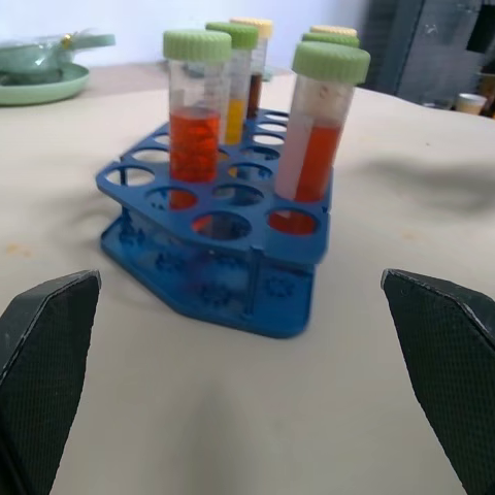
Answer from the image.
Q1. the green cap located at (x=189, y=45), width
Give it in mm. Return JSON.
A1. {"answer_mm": 15}

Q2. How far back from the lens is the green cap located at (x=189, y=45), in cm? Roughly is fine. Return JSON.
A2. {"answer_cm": 20}

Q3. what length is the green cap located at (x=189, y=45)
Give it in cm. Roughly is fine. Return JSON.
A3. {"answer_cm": 3}

